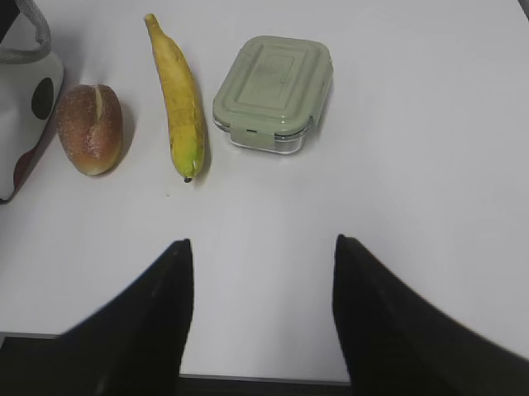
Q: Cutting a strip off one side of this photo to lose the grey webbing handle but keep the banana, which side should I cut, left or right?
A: Left.
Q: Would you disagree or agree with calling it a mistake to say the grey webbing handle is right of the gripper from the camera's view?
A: Agree.
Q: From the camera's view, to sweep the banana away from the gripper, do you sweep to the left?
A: Yes.
